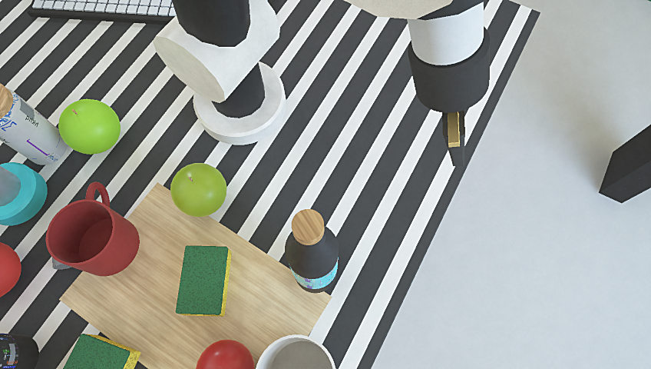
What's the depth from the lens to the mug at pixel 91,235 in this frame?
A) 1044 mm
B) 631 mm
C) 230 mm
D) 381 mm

B) 631 mm

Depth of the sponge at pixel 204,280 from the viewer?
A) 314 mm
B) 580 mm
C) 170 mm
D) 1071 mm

B) 580 mm

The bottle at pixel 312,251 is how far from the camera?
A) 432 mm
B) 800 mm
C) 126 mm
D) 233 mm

A) 432 mm

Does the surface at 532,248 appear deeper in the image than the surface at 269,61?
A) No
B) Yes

B) Yes

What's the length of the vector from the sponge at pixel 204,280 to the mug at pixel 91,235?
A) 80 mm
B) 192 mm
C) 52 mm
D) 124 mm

B) 192 mm

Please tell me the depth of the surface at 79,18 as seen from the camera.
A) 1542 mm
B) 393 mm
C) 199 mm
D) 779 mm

D) 779 mm

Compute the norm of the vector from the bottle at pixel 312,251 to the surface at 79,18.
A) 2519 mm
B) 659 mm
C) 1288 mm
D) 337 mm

B) 659 mm

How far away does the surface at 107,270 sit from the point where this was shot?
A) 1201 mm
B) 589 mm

B) 589 mm

